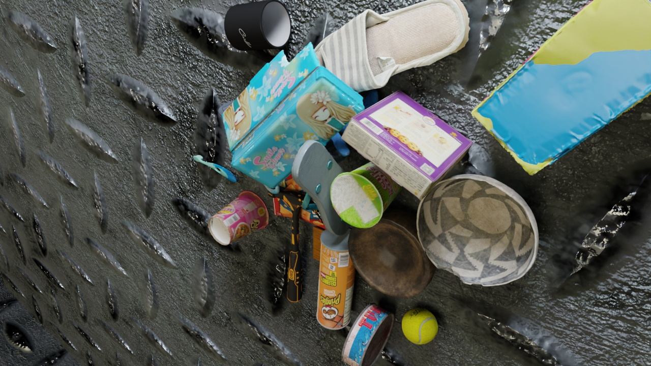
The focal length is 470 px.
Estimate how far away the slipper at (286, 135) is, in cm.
87.3
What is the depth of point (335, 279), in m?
0.911
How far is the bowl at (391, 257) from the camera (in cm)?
82.8
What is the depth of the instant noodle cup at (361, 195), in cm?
78.0
